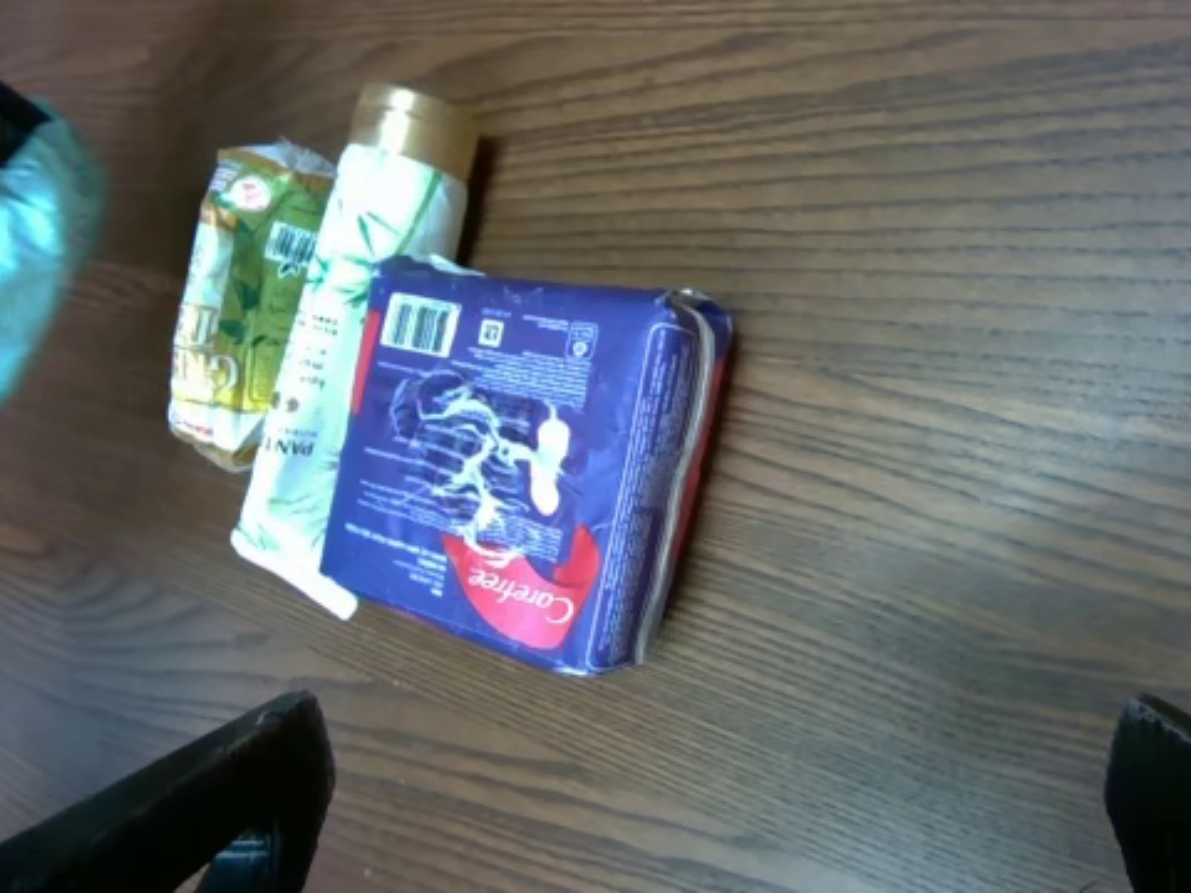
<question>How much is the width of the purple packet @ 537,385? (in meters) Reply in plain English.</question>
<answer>That'd be about 0.125 meters.</answer>
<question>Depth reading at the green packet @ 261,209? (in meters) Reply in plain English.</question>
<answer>Depth: 0.328 meters.</answer>
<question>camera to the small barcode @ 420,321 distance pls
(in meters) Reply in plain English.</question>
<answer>It's about 0.273 meters away.</answer>
